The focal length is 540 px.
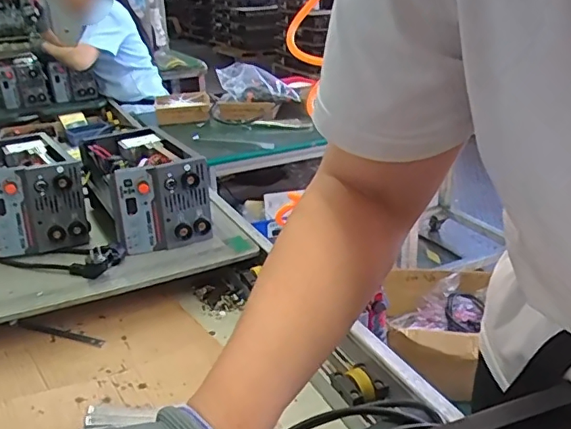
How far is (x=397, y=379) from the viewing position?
66.5 centimetres

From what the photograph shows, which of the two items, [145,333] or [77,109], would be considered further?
[77,109]

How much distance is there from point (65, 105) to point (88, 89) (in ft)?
0.401

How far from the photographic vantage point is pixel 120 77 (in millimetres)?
2099

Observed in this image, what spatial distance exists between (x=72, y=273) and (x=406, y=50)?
0.739 metres

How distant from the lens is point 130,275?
33.87 inches

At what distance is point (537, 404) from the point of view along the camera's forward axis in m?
0.369

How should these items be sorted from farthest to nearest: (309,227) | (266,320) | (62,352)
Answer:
1. (62,352)
2. (309,227)
3. (266,320)

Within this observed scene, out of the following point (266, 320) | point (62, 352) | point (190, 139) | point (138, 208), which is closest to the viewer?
point (266, 320)

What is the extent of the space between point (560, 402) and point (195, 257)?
2.093 ft

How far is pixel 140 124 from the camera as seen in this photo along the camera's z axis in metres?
1.863

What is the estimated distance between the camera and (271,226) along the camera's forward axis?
5.400ft

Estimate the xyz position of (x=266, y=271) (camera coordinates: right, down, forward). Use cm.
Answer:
(-1.3, 3.8, 36.3)

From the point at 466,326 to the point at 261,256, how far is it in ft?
3.409

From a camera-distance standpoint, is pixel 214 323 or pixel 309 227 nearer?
pixel 309 227

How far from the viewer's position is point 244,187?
181.6 centimetres

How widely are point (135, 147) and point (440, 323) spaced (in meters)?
1.139

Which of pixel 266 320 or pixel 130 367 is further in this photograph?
pixel 130 367

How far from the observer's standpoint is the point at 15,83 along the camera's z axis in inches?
75.97

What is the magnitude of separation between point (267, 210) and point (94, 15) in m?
1.425

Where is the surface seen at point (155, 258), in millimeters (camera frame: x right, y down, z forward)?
(-221, 75, 911)

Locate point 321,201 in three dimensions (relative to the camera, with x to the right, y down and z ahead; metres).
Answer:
(0.025, -0.009, 0.376)

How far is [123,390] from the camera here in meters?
0.724
